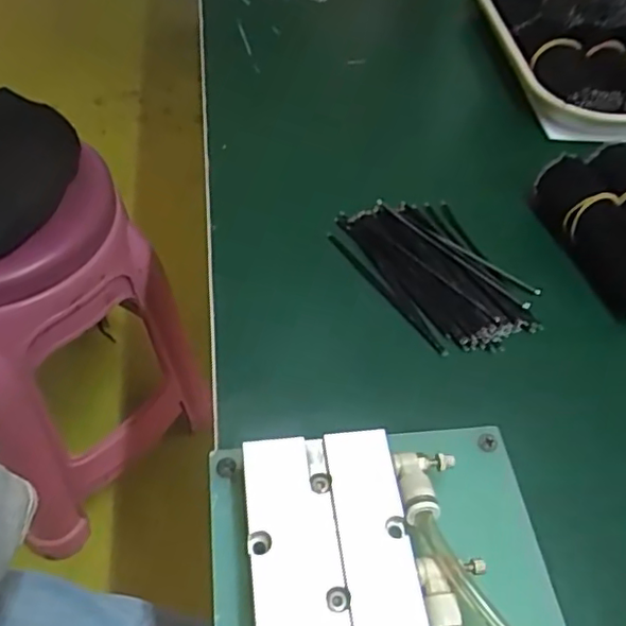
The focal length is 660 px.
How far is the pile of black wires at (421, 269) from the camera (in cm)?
34.8
